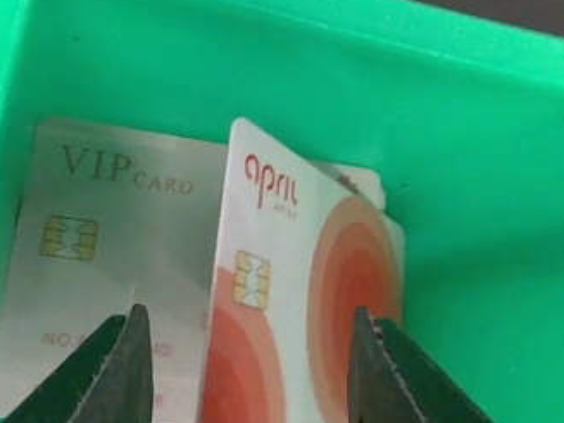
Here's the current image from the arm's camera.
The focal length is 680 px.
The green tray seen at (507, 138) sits 76 mm from the gripper's fingertips.
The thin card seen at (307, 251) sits 41 mm from the gripper's fingertips.
